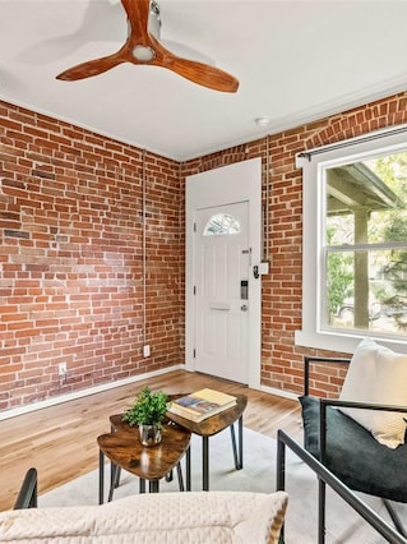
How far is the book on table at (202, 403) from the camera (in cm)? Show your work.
Endpoints: (166, 409), (237, 398)
True size ≈ 41.0 cm
Size in the image = √((237 - 166)² + (409 - 398)²) = 72 px
Focal length ≈ 340 px
Distance = focal length × true size / size in the image = 340 × 41.0 / 72 = 193.6 cm
